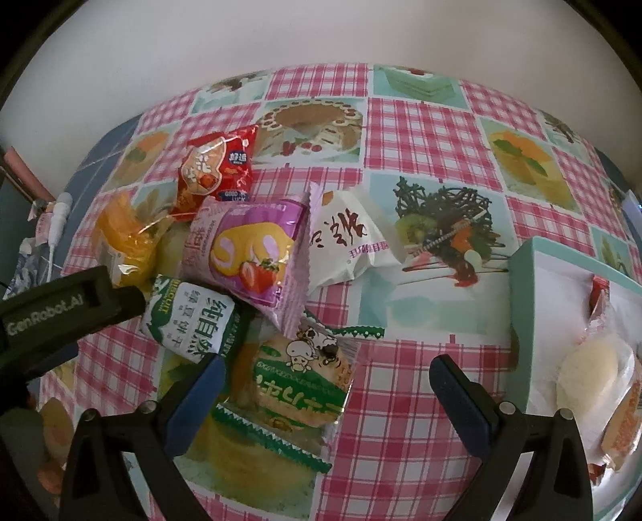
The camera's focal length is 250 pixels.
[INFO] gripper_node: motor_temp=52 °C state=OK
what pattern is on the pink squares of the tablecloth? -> pink and white gingham check
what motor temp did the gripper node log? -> The gripper node logged a motor temp of 52 °C.
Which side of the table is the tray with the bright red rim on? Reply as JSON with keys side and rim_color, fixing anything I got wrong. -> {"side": "right", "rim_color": "pale green, not red"}
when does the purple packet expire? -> I can't tell the purple packet's expiry date from this photo.
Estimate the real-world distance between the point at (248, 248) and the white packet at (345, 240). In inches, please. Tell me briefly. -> approx 2.1 inches
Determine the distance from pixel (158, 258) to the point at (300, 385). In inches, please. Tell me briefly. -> About 6.0 inches apart.
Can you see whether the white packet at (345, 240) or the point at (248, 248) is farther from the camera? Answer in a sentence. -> I'd go with the white packet.
